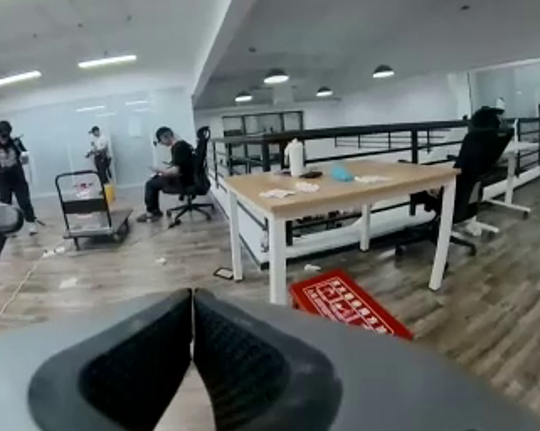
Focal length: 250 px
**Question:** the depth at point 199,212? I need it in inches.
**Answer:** 133.9 in from the camera.

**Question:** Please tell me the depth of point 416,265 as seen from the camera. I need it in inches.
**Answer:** Point 416,265 sits about 76.0 in away.

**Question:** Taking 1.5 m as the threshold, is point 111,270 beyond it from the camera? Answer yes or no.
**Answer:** yes

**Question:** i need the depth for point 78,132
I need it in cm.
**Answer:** 411.1 cm or so.

